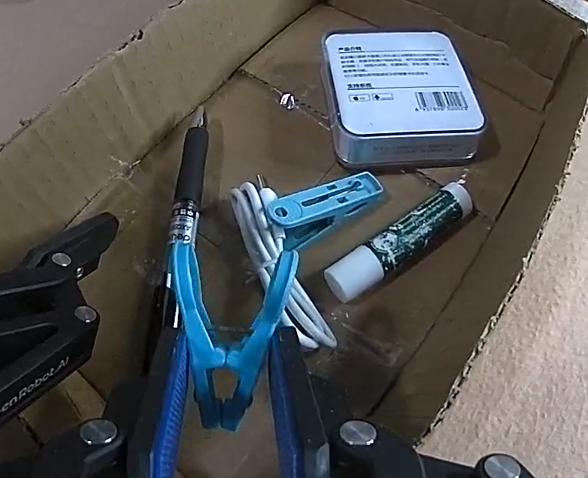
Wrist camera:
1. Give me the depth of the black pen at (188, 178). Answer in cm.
19.9cm
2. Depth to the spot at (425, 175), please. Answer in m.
0.211m
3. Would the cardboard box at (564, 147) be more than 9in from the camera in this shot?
no
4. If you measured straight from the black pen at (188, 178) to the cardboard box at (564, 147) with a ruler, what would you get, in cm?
15.4cm
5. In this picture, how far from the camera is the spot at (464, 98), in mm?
197mm
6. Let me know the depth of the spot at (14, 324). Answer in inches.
4.6in
